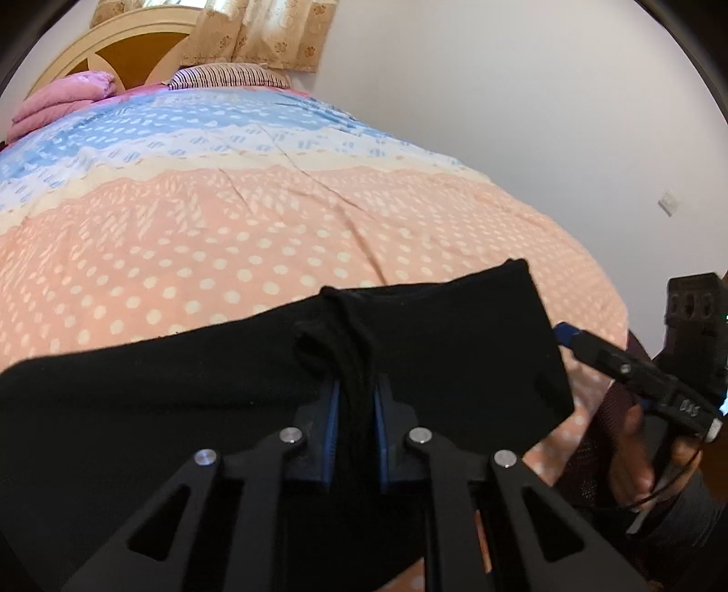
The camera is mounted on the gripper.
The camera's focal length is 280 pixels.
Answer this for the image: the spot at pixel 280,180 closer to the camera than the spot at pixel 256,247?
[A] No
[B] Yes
A
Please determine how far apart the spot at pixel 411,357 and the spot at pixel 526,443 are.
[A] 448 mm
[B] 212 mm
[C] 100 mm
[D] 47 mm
C
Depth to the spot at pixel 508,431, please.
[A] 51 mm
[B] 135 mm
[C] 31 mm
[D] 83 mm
B
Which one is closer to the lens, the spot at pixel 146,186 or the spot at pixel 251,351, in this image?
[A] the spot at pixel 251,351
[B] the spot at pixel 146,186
A
